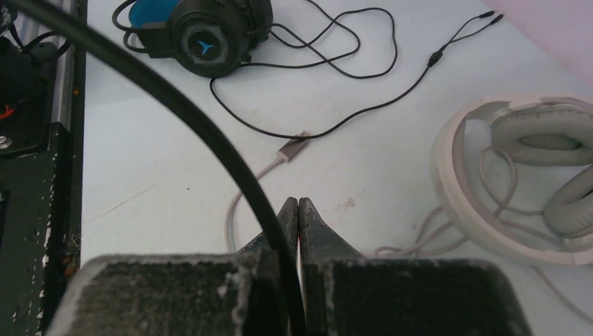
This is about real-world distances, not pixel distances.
The spot at (87, 165) and the spot at (182, 178): distance? A rough figure will do. Spell it out.
Answer:
Four inches.
Checking: how far is the spot at (422, 138) from my camera right now? A rough figure will do. Spell it out.
Answer:
Fifteen inches.
please estimate depth for the spot at (245, 150)
A rough figure will do. Spell it out.
Answer:
Fourteen inches.
Is the camera more than 20 inches away from the spot at (182, 178)?
Answer:
No.
Checking: how far is the spot at (29, 108) from my camera right now? A rough figure will do. Spell it out.
Answer:
Fourteen inches.
What distance is the spot at (87, 165) from the camera at? A rough figure will do. Spell it out.
Answer:
Thirteen inches.
